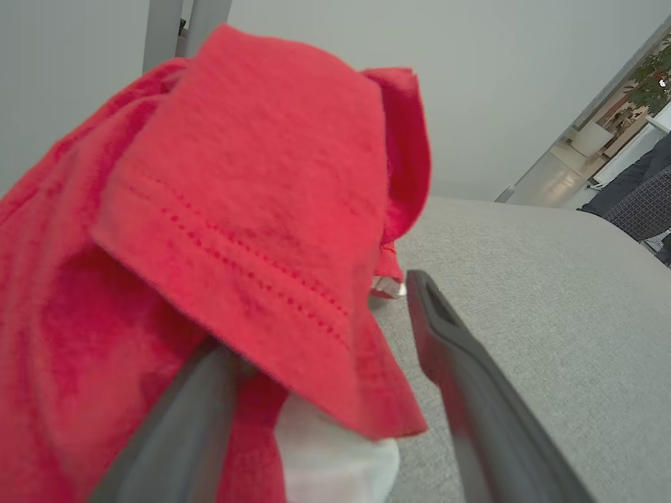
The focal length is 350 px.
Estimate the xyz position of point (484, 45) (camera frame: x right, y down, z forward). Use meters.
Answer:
(0.255, -0.355, 0.585)

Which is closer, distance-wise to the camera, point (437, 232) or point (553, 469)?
point (553, 469)

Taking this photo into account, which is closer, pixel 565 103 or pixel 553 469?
pixel 553 469

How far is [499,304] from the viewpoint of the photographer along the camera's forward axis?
263 mm

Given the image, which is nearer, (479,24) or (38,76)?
(38,76)

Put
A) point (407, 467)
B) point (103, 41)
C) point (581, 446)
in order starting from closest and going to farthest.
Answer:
1. point (407, 467)
2. point (581, 446)
3. point (103, 41)

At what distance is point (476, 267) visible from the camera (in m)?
0.293

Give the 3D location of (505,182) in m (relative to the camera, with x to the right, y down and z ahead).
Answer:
(0.495, -0.200, 1.003)

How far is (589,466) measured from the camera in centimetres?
18.2

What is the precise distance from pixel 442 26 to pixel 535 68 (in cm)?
30.1

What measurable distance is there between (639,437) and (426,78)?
0.552 m

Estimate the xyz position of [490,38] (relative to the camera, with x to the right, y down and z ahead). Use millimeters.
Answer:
(265, -365, 581)

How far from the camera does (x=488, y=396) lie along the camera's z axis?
0.067m

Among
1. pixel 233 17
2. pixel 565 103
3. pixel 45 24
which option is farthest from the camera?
pixel 565 103

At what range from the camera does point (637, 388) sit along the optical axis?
0.257 metres

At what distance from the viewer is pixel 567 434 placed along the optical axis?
192 millimetres

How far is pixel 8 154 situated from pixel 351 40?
448 millimetres

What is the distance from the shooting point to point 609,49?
765 mm

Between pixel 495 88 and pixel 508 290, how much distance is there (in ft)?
1.844

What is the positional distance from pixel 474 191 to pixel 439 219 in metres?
0.685

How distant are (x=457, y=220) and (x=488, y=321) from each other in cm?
14.2

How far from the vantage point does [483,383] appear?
70 mm

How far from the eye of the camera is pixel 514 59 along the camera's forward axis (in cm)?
64.7
